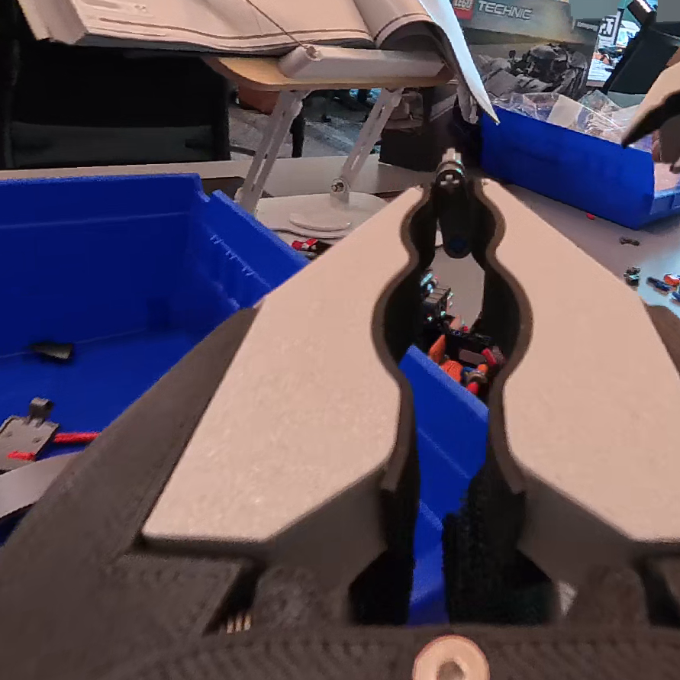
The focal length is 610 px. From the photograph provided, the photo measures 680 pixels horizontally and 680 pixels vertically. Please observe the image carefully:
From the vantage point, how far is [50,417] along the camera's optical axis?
353 millimetres

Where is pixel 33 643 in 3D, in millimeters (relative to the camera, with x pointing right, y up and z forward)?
(-26, -26, 66)

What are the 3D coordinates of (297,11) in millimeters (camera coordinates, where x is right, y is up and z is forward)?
(-30, 248, 441)

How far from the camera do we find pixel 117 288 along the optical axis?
0.409m

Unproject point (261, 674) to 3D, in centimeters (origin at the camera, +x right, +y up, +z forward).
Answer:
(-0.5, -2.6, 5.6)

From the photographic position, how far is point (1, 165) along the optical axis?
4.351ft

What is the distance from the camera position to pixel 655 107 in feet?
0.949

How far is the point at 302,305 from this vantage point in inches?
3.86

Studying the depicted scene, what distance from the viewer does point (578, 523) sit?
6.6 cm

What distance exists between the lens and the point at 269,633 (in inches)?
2.30

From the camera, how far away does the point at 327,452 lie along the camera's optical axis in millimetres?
76

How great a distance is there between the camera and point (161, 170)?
73.4 cm
